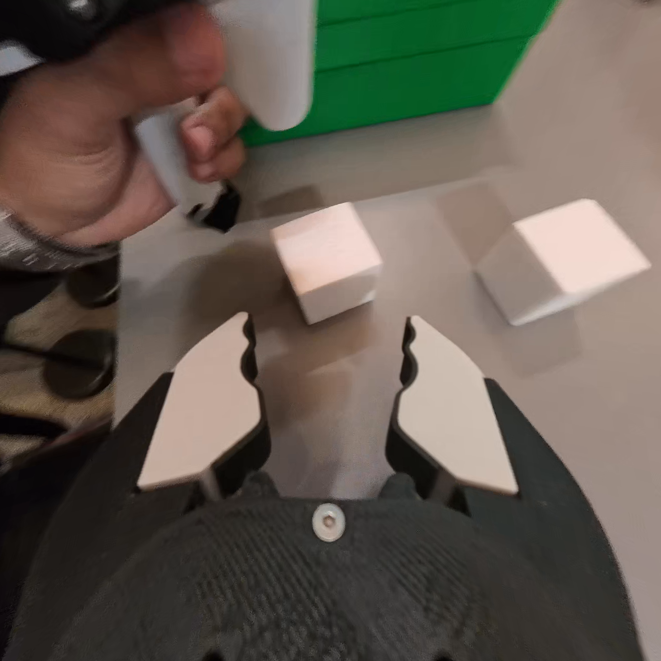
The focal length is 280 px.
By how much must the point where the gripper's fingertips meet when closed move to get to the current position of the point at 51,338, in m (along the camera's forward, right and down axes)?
(0.829, -0.980, 0.036)

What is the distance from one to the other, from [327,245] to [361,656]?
15.0 centimetres

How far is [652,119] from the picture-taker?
0.805 feet

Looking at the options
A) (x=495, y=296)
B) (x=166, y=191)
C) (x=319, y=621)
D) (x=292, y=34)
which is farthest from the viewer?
(x=495, y=296)

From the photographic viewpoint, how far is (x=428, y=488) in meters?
0.069

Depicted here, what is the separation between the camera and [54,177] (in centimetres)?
10.9

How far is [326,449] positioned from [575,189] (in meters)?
0.280

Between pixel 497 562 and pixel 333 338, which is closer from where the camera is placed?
pixel 497 562

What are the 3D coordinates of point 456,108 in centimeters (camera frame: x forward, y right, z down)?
(25.4, 11.5, -20.3)

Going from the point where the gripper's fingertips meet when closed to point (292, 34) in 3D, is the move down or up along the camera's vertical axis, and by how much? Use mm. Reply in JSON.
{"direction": "up", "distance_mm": 89}

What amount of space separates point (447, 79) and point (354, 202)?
0.125 metres

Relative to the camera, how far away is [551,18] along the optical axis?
0.296 meters

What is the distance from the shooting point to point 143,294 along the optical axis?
8.19 inches

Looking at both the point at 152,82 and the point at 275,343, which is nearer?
the point at 152,82

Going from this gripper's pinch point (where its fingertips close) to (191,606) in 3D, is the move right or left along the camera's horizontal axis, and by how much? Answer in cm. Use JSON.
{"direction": "left", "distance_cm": 2.0}

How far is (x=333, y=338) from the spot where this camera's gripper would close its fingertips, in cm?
4.8

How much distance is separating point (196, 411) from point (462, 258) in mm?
205

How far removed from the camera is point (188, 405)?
7.8 cm

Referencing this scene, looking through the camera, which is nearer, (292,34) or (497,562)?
(497,562)

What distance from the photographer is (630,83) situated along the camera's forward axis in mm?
261

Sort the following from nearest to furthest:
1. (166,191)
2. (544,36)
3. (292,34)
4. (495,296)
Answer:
(292,34) → (166,191) → (495,296) → (544,36)

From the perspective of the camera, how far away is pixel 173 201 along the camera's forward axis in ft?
0.537

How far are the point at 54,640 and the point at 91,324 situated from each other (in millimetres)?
1248

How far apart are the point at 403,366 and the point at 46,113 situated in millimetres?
148

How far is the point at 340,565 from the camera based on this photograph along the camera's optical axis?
0.148ft

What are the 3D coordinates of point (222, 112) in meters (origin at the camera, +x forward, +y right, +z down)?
(0.128, -0.050, -0.101)

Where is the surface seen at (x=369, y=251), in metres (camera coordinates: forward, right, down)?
(0.154, 0.022, -0.044)
